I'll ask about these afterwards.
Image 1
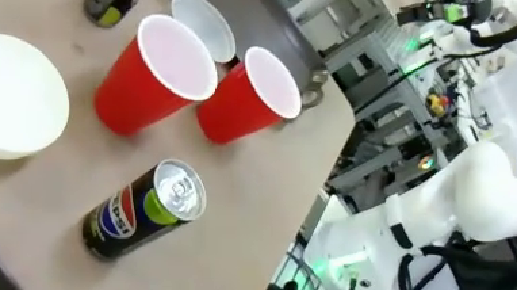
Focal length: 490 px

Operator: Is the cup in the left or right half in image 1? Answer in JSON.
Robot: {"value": "left"}
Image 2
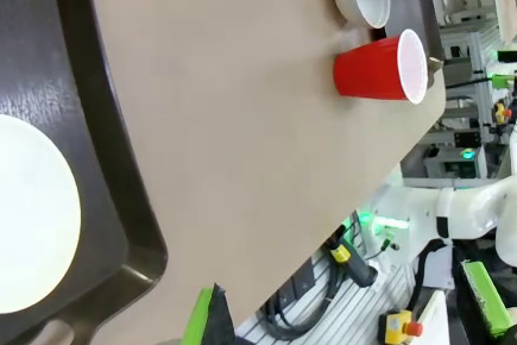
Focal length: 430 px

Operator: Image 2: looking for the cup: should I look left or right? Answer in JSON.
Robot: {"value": "right"}
